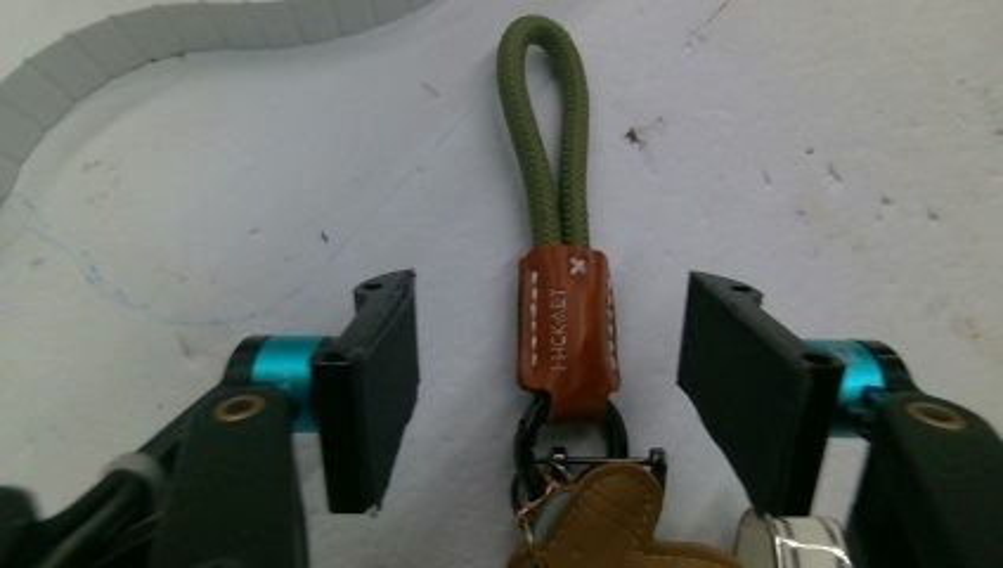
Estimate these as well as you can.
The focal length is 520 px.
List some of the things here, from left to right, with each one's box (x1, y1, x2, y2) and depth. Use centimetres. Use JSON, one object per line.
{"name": "green rope keychain", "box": [497, 17, 738, 568], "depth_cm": 10.3}
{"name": "brown leather charm", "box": [509, 464, 740, 568], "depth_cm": 10.4}
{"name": "brown leather charm", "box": [518, 246, 620, 424], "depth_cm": 11.3}

